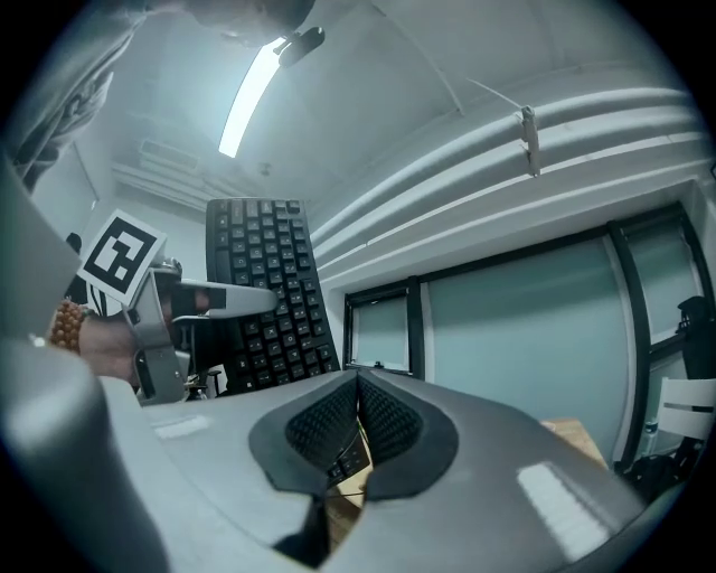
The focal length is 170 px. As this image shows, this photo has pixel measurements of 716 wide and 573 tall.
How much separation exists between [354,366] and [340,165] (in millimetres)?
2349

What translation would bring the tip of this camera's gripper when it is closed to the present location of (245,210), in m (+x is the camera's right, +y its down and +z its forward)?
(-0.136, -0.149, 0.075)

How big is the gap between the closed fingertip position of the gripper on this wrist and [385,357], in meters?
1.629

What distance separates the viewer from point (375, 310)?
179.3cm

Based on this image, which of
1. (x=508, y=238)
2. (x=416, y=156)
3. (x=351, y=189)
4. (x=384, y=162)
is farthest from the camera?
(x=351, y=189)

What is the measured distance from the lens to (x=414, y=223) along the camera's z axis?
113.6 cm

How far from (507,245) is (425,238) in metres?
0.576

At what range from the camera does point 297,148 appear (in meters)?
1.551

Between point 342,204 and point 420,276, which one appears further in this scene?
point 342,204

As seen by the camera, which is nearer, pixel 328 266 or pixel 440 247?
pixel 440 247

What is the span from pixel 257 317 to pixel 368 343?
5.604 feet

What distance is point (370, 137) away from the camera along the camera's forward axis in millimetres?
1440

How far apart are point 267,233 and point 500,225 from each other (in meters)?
1.180

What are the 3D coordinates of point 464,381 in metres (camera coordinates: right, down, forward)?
(0.782, 0.695, 1.026)

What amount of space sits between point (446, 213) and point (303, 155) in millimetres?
1742

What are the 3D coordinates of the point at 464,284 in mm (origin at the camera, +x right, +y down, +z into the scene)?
(840, -13, 1204)

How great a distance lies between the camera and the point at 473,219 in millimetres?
946

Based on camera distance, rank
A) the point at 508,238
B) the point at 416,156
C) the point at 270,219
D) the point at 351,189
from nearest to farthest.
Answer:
the point at 270,219
the point at 508,238
the point at 416,156
the point at 351,189

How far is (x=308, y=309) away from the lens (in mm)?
209

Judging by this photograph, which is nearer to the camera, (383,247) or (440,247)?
(440,247)

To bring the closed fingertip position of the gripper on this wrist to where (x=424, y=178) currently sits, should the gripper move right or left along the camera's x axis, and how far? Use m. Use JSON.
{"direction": "right", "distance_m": 0.341}

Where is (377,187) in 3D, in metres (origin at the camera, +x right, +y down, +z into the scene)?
(0.109, -0.557, 0.869)

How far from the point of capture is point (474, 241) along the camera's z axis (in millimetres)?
912

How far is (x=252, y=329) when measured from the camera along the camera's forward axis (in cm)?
16.4

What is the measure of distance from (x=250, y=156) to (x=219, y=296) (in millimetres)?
2442

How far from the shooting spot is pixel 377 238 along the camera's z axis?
1.362m

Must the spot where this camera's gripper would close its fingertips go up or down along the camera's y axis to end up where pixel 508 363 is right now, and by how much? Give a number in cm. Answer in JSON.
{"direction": "down", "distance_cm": 45.9}
